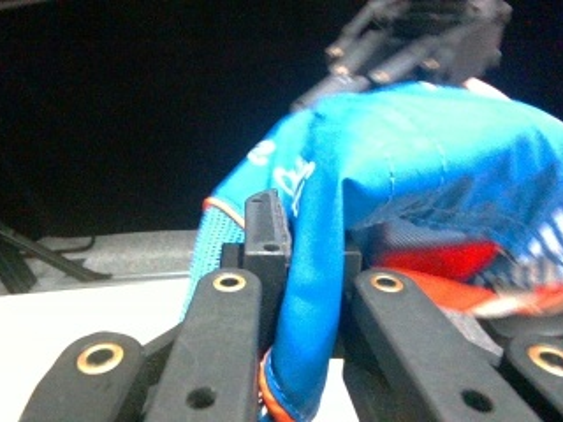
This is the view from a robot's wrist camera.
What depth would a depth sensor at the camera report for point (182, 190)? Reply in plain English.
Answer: The picture puts point (182, 190) at a depth of 150 centimeters.
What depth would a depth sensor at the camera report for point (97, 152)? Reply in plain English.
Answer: The picture puts point (97, 152) at a depth of 138 centimeters.
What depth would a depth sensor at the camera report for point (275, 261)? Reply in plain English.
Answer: The picture puts point (275, 261) at a depth of 8 centimeters.
